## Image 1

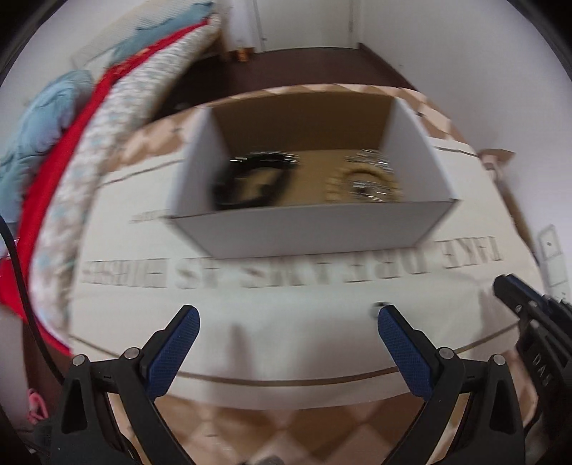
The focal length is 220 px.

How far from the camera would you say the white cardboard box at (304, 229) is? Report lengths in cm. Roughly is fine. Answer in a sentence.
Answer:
From the viewpoint of this photo, the white cardboard box at (304, 229) is 13 cm away.
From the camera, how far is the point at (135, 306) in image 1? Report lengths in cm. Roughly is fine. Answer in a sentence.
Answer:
From where the picture was taken, the point at (135, 306) in image 1 is about 17 cm away.
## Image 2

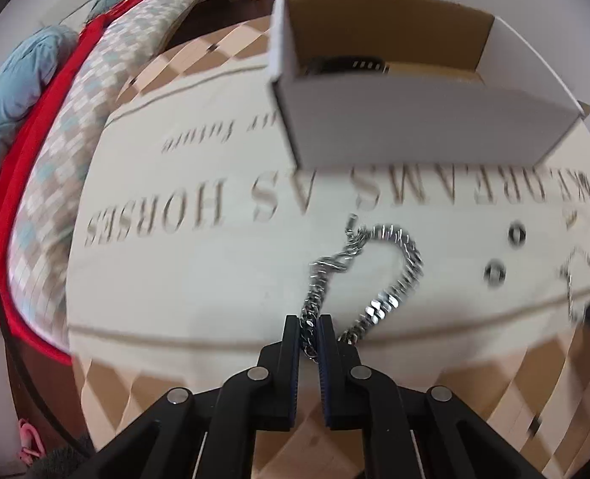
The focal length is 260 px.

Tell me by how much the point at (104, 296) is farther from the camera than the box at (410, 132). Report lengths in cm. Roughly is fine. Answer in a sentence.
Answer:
Behind the box at (410, 132), at a greater camera distance, sits the point at (104, 296), by 4 cm.
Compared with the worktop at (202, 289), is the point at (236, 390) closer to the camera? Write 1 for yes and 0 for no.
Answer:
1
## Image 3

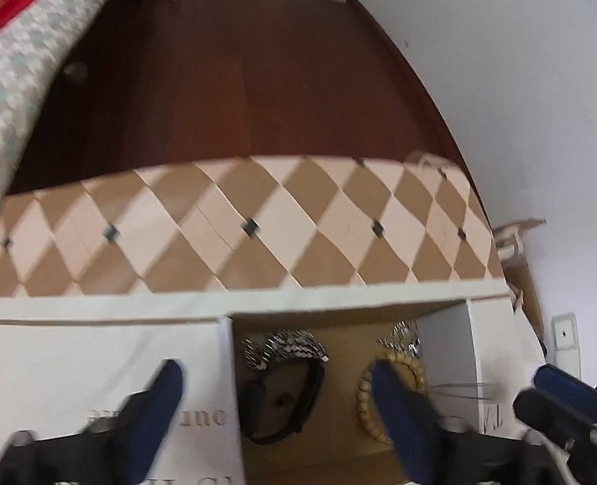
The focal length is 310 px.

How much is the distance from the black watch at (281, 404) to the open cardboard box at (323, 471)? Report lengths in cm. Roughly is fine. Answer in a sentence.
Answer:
The distance from the black watch at (281, 404) to the open cardboard box at (323, 471) is 6 cm.
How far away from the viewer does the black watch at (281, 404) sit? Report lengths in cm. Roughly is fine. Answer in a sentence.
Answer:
The z-distance from the camera to the black watch at (281, 404) is 21 cm.
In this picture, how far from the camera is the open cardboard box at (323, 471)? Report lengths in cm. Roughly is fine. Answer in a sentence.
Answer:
The depth of the open cardboard box at (323, 471) is 18 cm.
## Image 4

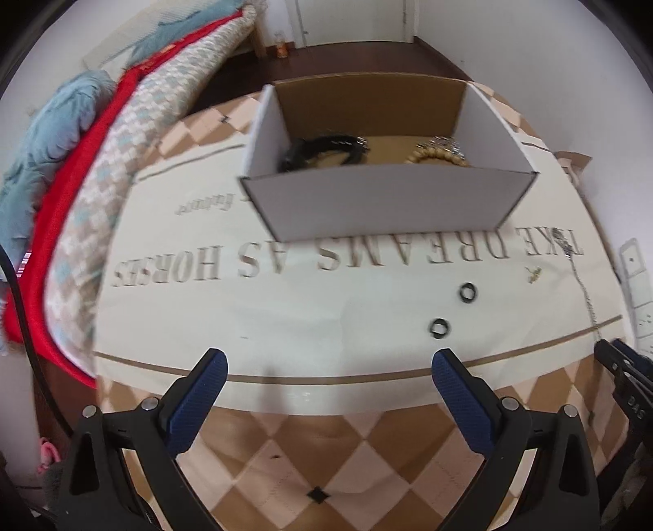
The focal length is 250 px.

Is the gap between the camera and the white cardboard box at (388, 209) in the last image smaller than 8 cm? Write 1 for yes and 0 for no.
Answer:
0
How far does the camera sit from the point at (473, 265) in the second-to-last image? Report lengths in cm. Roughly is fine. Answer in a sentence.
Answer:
From where the picture was taken, the point at (473, 265) in the second-to-last image is about 31 cm away.
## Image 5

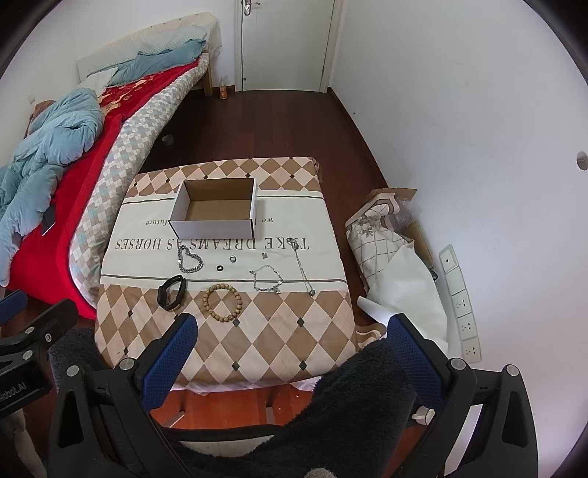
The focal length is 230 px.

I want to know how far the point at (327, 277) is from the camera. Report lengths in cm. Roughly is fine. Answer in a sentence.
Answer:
From the lens, the point at (327, 277) is about 46 cm away.
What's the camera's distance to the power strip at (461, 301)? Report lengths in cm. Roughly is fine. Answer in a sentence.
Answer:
From where the picture was taken, the power strip at (461, 301) is about 63 cm away.
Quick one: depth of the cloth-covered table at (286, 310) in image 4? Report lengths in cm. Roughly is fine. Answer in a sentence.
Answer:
In camera coordinates, the cloth-covered table at (286, 310) in image 4 has a depth of 17 cm.
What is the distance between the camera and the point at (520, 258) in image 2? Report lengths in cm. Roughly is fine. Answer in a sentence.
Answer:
The point at (520, 258) in image 2 sits 12 cm from the camera.
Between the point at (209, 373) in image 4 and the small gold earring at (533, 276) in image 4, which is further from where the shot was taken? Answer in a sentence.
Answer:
Of the small gold earring at (533, 276) in image 4 and the point at (209, 373) in image 4, the one farther from the camera is the small gold earring at (533, 276) in image 4.
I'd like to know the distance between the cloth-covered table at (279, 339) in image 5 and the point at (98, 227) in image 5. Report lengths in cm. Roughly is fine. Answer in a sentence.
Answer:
The distance from the cloth-covered table at (279, 339) in image 5 to the point at (98, 227) in image 5 is 60 cm.
